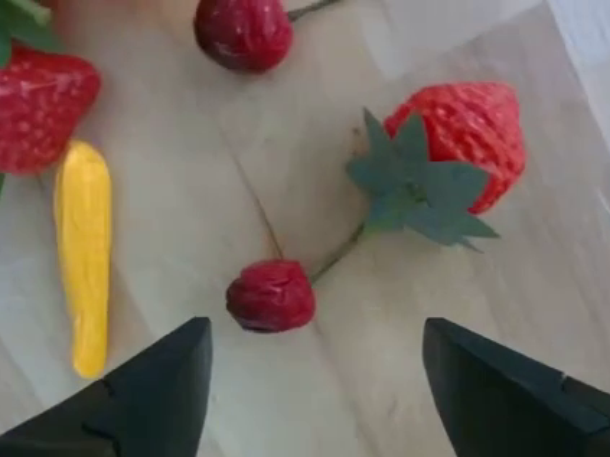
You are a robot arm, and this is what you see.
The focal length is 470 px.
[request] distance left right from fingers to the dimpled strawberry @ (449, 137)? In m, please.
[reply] Right: 0.022 metres.
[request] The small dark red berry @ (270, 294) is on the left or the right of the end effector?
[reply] Left.
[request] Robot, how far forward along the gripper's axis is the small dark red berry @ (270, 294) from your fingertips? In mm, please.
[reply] 10 millimetres.
